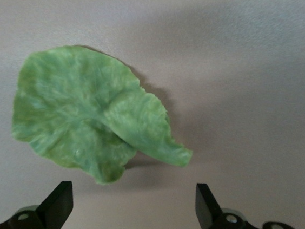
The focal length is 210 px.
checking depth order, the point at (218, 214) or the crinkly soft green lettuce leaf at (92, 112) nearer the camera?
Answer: The point at (218, 214).
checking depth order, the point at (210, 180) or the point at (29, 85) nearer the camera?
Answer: The point at (29, 85).
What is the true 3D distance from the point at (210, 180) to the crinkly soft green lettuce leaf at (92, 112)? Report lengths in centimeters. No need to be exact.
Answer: About 12 cm.
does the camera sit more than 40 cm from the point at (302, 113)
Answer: No.
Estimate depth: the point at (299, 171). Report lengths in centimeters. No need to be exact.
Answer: About 19 cm.
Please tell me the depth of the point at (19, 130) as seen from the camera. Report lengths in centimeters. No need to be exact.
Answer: About 16 cm.
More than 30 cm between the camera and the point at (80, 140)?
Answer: No.
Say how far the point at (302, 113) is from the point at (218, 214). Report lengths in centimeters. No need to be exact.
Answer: About 12 cm.
